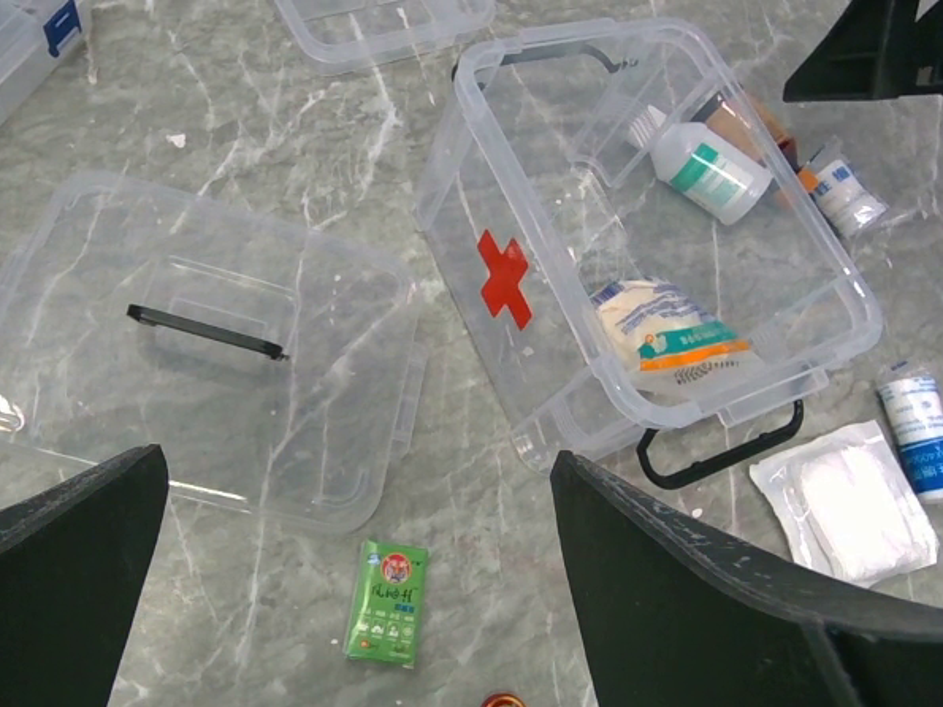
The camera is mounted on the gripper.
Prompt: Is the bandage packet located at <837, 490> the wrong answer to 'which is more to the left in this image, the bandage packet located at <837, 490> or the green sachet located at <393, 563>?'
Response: Yes

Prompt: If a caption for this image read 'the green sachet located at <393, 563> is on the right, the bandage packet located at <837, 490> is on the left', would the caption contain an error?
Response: Yes

